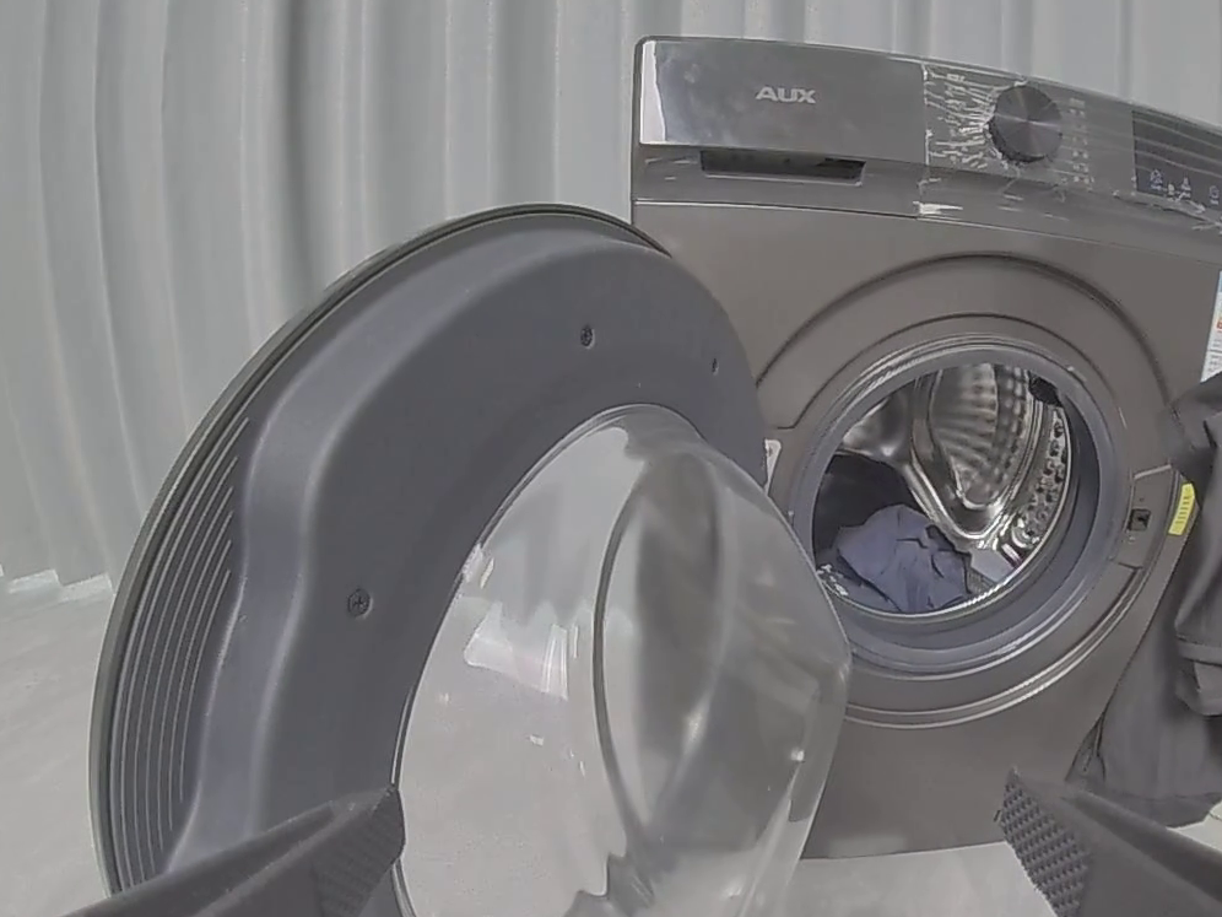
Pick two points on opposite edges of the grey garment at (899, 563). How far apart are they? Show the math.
Real size ≈ 12.1 cm
Endpoints: (857, 582), (949, 543)
Size in pixels = √((949 − 857)² + (582 − 543)²) = 100 px
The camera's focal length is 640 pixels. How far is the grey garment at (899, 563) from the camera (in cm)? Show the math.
Depth = focal length × real size ÷ size in pixels = 640 × 12.1 ÷ 100 = 77.4 cm
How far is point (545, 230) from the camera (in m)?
0.219
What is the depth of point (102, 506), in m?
1.026
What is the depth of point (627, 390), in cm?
27.4
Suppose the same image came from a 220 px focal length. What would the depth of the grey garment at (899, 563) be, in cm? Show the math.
Depth = focal length × real size ÷ size in pixels = 220 × 12.1 ÷ 100 = 26.6 cm
